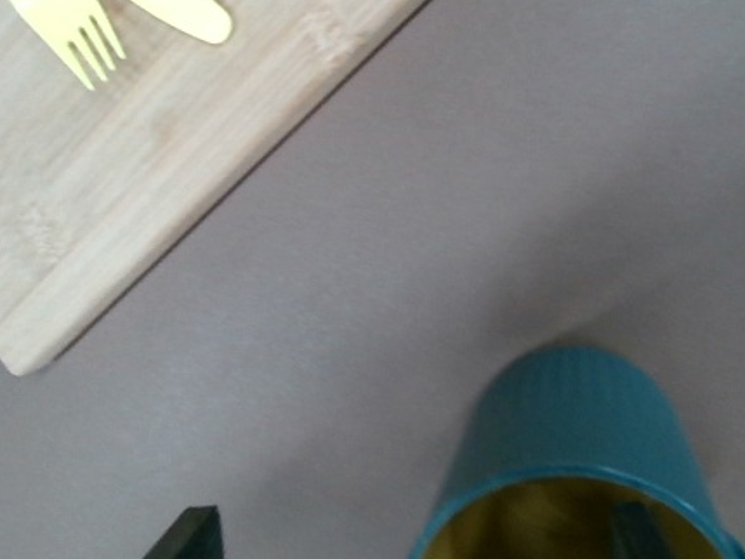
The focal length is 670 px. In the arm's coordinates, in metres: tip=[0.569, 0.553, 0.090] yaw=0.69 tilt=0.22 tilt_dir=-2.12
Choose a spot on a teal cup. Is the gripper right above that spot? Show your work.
Teal cup: pixel (573, 434)
Going straight down, the gripper lands at: (448, 452)
Offset right in the picture ≈ 0.037 m
Offset up in the picture ≈ 0.019 m
Picture right, in the arm's axes = (cos(yaw), sin(yaw)) = (cos(0.69), sin(0.69)) = (0.771, 0.637)
Picture up, in the arm's axes = (-sin(yaw), cos(yaw)) = (-0.637, 0.771)
Move = offset right × picture right + offset up × picture up = 0.037 × (0.771, 0.637) + 0.019 × (-0.637, 0.771) = (0.016, 0.038) m
New position = tip + move = (0.569, 0.553) + (0.016, 0.038) = (0.585, 0.591) m
Length of the move = √(0.016² + 0.038²) = 0.041 m
Lined up (within 0.02 m)? 0.041 ≥ 0.02, so no
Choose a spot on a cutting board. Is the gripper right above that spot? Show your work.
Cutting board: pixel (49, 190)
Going straight down, the gripper lands at: (448, 452)
Offset right in the picture ≈ -0.157 m
Offset up in the picture ≈ 0.075 m
Picture right, in the arm's axes = (cos(yaw), sin(yaw)) = (cos(0.69), sin(0.69)) = (0.771, 0.637)
Picture up, in the arm's axes = (-sin(yaw), cos(yaw)) = (-0.637, 0.771)
Move = offset right × picture right + offset up × picture up = -0.157 × (0.771, 0.637) + 0.075 × (-0.637, 0.771) = (-0.169, -0.042) m
New position = tip + move = (0.569, 0.553) + (-0.169, -0.042) = (0.400, 0.511) m
Length of the move = √((-0.169)² + (-0.042)²) = 0.174 m
Lined up (within 0.02 m)? 0.174 ≥ 0.02, so no
